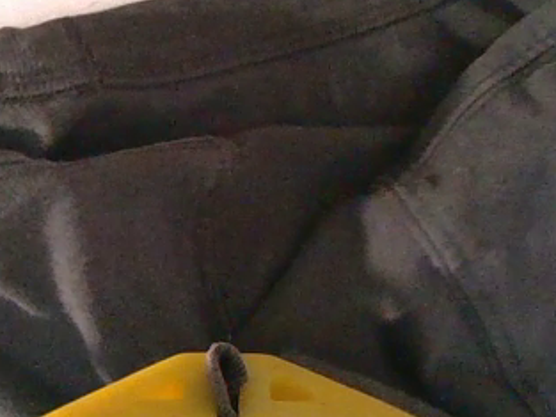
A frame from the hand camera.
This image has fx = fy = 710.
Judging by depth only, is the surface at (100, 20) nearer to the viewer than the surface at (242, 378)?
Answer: no
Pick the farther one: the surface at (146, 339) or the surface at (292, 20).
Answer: surface at (292, 20)
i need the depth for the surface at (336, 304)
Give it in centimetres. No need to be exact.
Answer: 19
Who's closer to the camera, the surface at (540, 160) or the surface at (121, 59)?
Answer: surface at (121, 59)
